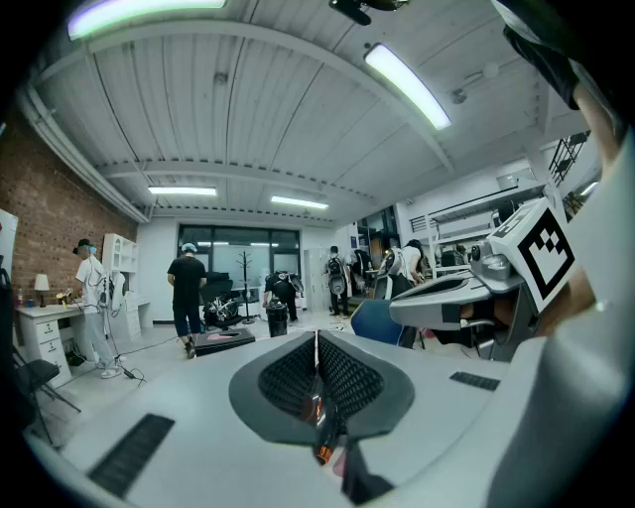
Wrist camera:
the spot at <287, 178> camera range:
250.2 centimetres
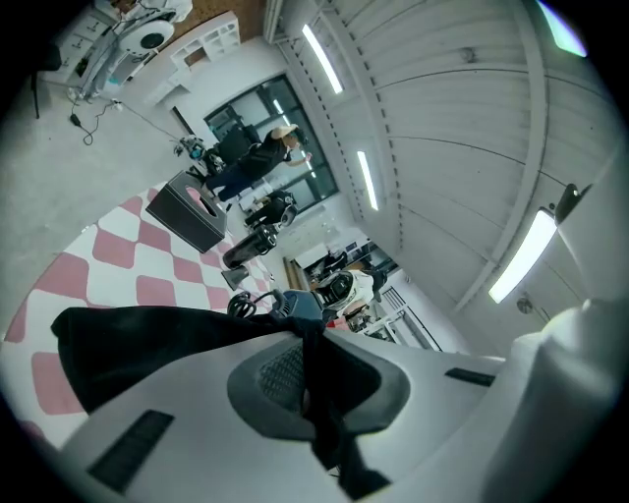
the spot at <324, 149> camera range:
330.3 centimetres
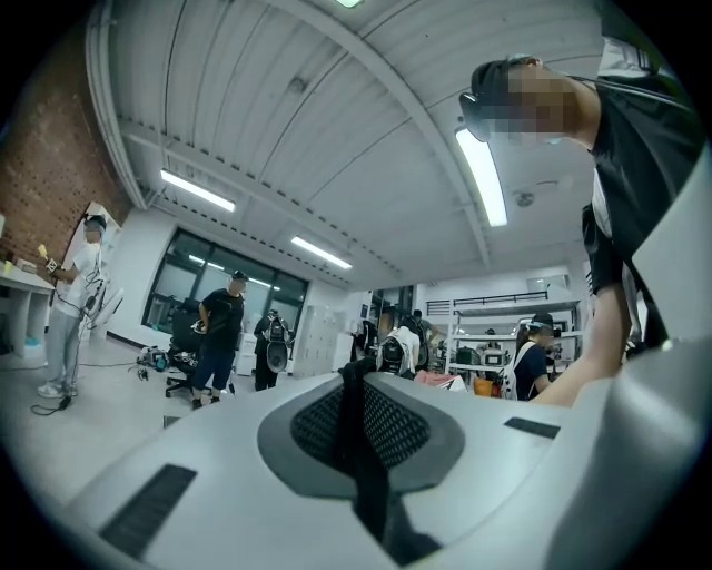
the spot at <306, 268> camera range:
420.8 centimetres
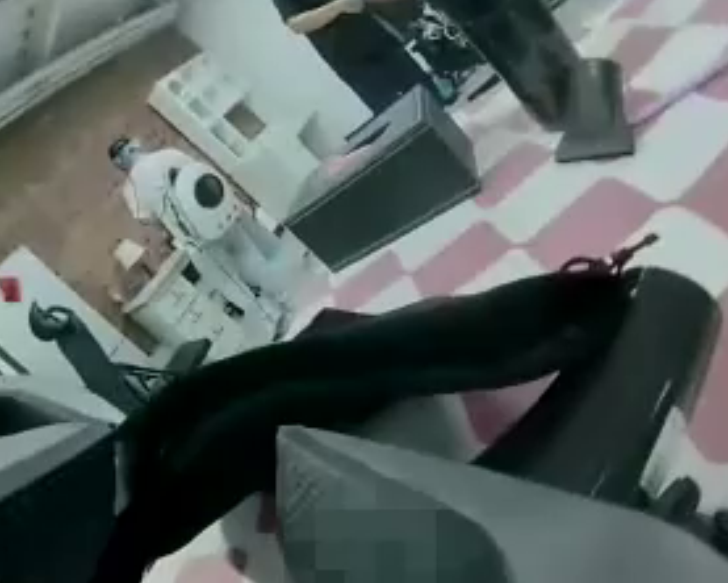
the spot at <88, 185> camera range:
252.8 centimetres
